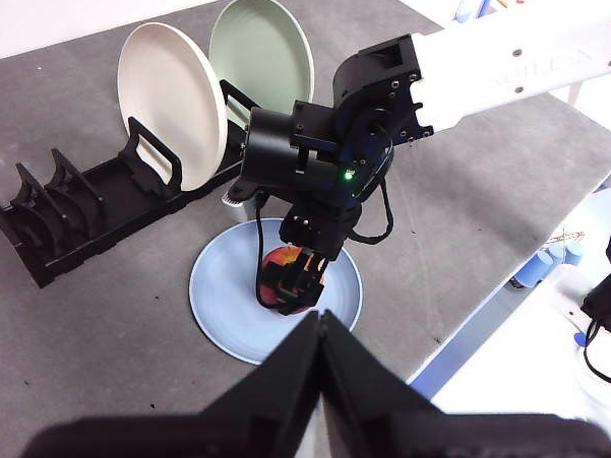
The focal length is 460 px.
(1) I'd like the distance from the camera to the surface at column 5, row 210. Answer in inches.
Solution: 22.2 inches
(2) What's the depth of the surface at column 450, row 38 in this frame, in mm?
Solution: 311 millimeters
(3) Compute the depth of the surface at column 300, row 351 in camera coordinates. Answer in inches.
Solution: 4.0 inches
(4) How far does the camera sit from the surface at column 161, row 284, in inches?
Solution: 21.5 inches
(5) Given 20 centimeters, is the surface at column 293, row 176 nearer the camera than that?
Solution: nope
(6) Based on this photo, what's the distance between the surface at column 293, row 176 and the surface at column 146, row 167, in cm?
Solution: 31.9 centimeters
